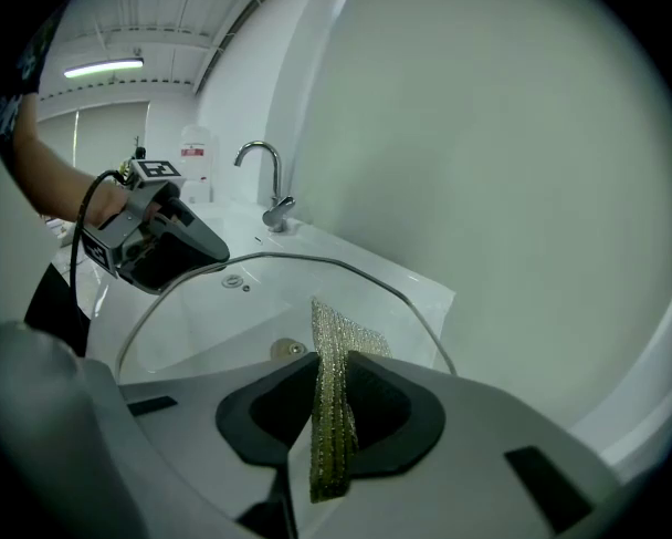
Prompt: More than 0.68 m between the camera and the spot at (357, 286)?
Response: no

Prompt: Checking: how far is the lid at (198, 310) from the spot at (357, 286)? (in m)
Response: 0.393 m

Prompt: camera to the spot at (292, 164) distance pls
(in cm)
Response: 68.6 cm

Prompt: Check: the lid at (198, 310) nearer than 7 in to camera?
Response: no

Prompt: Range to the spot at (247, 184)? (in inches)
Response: 26.9 in

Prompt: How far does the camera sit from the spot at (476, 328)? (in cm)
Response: 38.6 cm

